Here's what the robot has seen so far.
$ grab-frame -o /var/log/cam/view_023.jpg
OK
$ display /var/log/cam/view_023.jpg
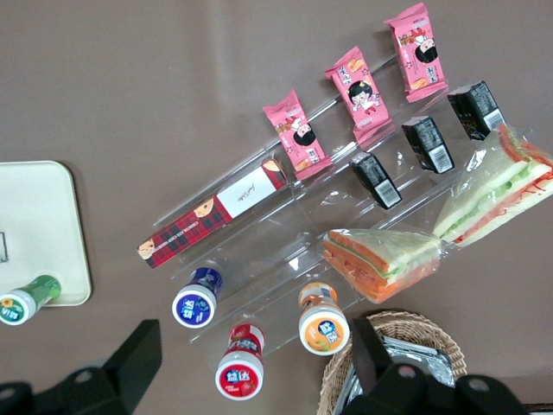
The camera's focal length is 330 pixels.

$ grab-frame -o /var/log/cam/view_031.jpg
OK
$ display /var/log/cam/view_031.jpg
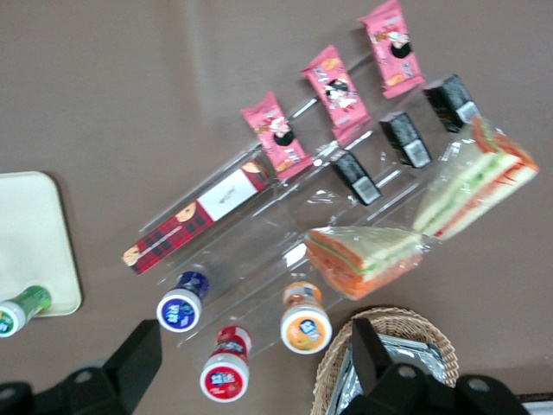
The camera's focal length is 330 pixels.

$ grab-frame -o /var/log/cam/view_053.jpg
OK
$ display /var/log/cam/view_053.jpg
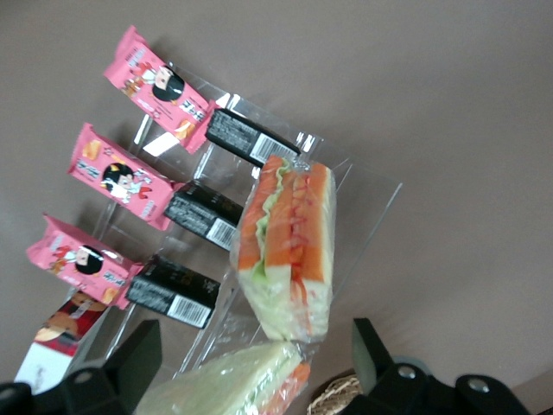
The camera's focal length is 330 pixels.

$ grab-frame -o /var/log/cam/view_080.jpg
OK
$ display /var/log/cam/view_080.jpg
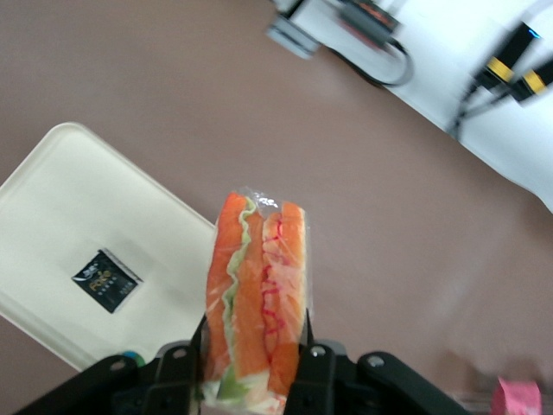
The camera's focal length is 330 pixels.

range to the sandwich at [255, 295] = 13 cm
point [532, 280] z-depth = 53 cm
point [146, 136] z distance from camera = 49 cm
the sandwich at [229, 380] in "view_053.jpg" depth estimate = 26 cm
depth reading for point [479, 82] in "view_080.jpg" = 53 cm
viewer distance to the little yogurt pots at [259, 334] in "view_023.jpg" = 45 cm
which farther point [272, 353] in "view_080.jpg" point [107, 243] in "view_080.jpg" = point [107, 243] in "view_080.jpg"
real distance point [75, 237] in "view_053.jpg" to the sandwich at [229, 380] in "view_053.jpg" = 23 cm
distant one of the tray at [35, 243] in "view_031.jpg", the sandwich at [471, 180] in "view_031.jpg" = the tray
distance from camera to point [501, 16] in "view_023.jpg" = 51 cm
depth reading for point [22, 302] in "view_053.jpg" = 43 cm
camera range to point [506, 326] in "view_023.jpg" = 62 cm
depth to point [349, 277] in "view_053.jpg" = 44 cm
